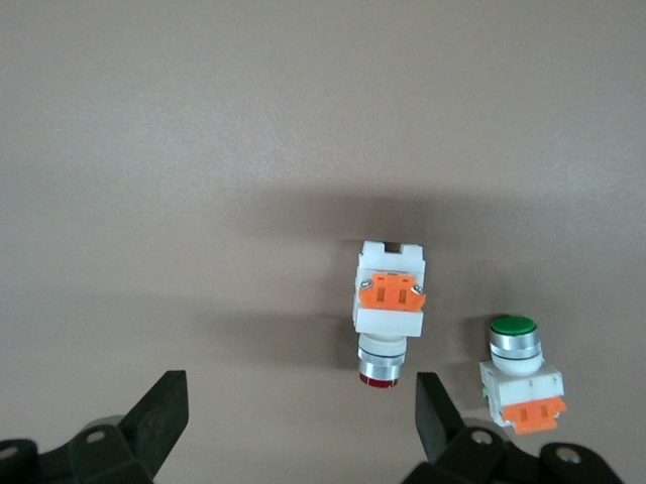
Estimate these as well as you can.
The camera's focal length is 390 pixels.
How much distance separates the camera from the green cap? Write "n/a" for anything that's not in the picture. 0.232 meters.
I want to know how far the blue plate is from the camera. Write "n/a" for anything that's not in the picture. n/a
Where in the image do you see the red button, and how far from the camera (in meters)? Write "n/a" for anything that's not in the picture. (389,313), 0.218 meters
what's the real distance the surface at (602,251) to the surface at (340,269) 0.162 meters.
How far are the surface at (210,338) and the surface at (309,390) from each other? 0.073 meters.
